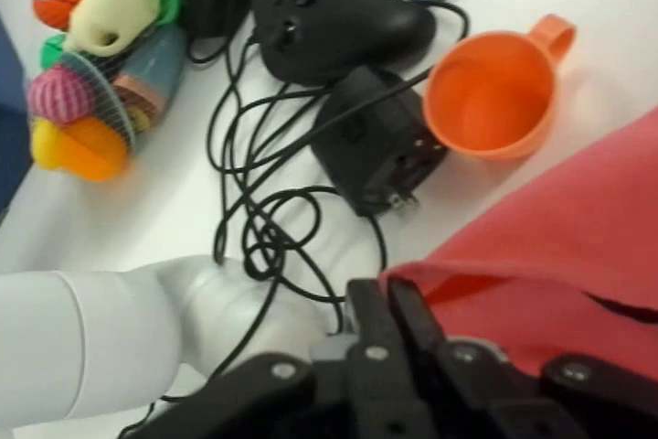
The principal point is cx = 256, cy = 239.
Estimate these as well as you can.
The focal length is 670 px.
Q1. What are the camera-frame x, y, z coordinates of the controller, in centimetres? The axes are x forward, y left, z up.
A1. (38.3, -4.7, 12.1)

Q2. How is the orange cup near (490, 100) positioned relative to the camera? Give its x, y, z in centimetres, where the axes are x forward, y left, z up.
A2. (33.3, -11.7, 6.9)

